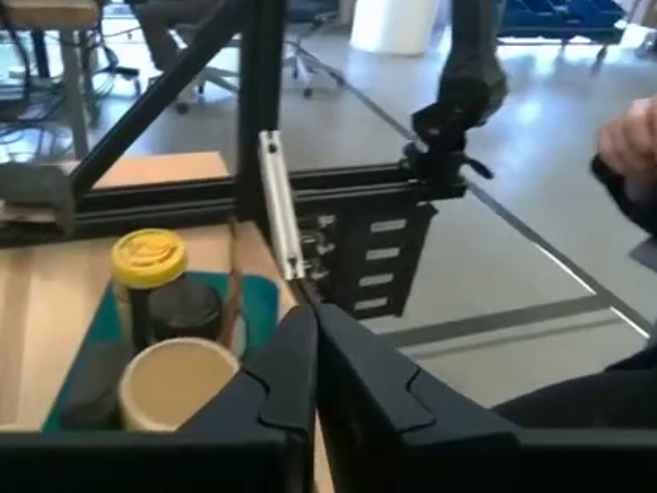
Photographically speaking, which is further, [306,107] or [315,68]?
[315,68]

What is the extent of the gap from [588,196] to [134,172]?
2.466 meters

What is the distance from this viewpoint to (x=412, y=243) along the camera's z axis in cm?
66.3

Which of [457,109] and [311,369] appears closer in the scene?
[311,369]

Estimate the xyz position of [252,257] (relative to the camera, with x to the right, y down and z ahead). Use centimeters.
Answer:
(-7.8, 1.1, 51.5)

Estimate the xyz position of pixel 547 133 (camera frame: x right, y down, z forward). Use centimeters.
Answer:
(131.3, -68.8, 322.3)

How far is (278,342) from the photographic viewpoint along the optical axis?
0.085 metres

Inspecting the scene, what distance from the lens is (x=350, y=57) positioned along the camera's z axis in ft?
13.008

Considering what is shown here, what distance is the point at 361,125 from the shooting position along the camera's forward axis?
9.781 feet

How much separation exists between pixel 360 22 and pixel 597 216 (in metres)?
2.306

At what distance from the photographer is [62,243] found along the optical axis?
1.616 ft

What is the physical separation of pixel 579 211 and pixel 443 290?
99.3 centimetres

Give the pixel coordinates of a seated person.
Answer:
(632, 137)

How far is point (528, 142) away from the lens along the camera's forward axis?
120.99 inches

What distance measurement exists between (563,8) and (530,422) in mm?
4367

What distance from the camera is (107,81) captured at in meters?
2.927

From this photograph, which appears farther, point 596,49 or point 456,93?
point 596,49

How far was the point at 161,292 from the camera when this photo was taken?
29.6 cm
